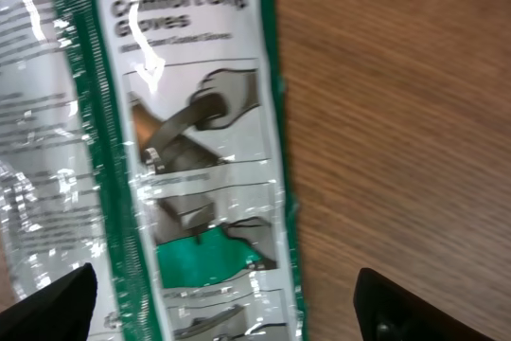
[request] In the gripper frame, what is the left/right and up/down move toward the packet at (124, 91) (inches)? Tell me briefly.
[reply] Just 1.7 inches to the left and 1.8 inches up.
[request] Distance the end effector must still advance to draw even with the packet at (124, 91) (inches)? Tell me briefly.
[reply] Still 2.4 inches.
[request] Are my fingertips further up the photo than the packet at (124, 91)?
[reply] No.
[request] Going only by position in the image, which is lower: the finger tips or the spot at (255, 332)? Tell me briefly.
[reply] The spot at (255, 332) is lower in the image.
